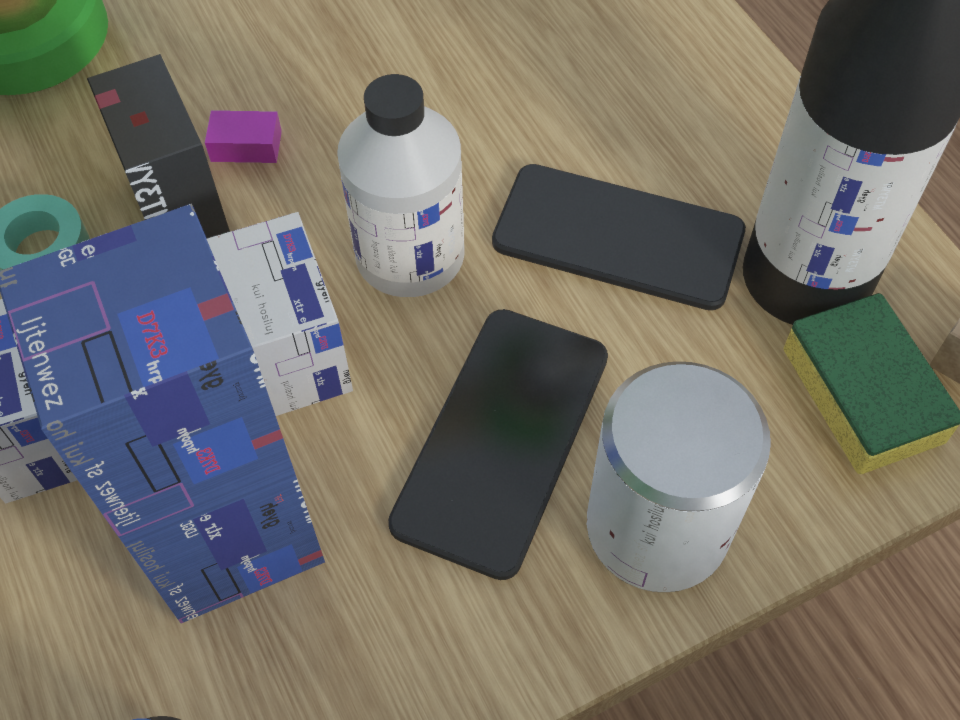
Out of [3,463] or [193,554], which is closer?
[193,554]

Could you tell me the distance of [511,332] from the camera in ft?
2.17

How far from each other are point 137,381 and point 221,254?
0.21 metres

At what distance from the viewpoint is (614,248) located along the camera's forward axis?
2.270ft

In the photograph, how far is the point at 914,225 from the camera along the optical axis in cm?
70.9

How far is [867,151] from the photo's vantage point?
544 millimetres

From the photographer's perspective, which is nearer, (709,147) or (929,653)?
(709,147)

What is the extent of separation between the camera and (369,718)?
56.2 cm

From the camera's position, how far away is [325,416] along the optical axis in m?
0.65

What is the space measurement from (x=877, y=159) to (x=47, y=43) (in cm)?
51.2

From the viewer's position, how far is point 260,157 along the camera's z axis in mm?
735

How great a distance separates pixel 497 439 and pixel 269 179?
0.23m

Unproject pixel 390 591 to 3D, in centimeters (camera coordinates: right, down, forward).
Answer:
(-4.5, 11.7, 59.4)

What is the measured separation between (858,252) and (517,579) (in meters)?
0.24

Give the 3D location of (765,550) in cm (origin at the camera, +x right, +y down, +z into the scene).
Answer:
(14.6, 9.8, 60.4)

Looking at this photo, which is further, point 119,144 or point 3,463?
point 119,144

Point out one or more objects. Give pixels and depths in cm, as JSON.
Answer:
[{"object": "phone", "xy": [620, 236], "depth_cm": 69.6}, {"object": "box", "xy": [157, 142], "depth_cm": 63.3}]

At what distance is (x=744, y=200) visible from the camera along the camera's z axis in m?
0.72
